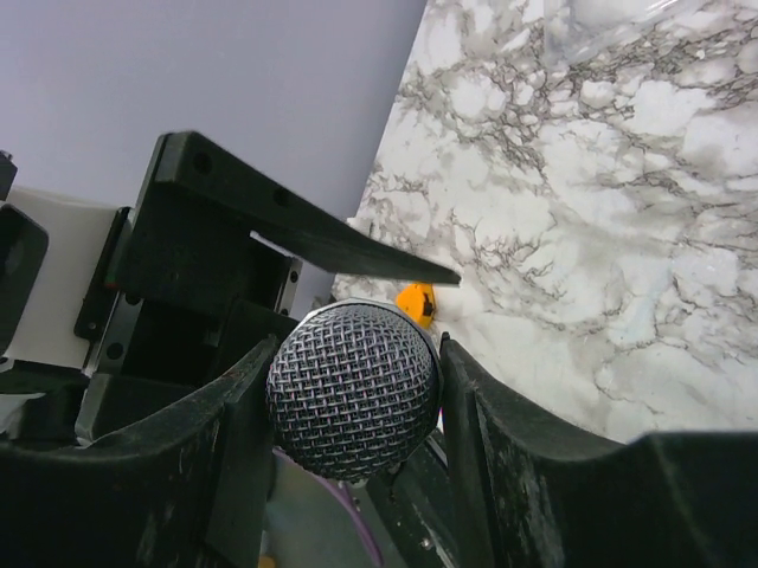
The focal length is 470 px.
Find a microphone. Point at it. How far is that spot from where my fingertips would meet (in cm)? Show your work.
Where the fingertips would meet: at (363, 348), depth ≈ 14.9 cm
Microphone: at (353, 385), depth ≈ 10.7 cm
Ahead = object depth - fingertip depth = 10.7 - 14.9 = -4.2 cm
Right of the fingertips ≈ 0.0 cm
Down from the fingertips ≈ 0.3 cm
Straight-line distance = √(ahead² + right² + down²) = √((-4.2)² + 0.0² + 0.3²) = 4.2 cm
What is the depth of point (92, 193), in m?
0.647
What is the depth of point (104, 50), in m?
0.594
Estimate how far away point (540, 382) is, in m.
0.407
